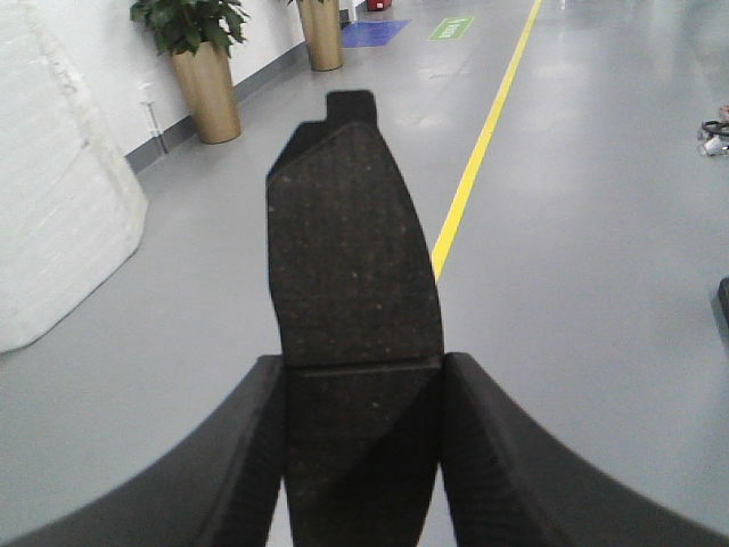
Query: Can you tell me which is farther away, point (483, 506) or point (361, 162)? Answer in JSON.
Result: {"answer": "point (361, 162)"}
Query: Can you tell how far point (437, 75) is from the camera? [metres] Answer in JSON.
Result: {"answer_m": 3.73}
Query: Estimate the distance from the camera to point (440, 343). [metres] Answer in JSON.
Result: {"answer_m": 0.12}
Query: Tell me the distance between point (361, 162) and point (437, 75). [metres] Answer in JSON.
Result: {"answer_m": 3.83}
Query: distance between point (239, 242) and point (440, 343)? [metres] Answer in JSON.
Result: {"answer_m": 2.16}
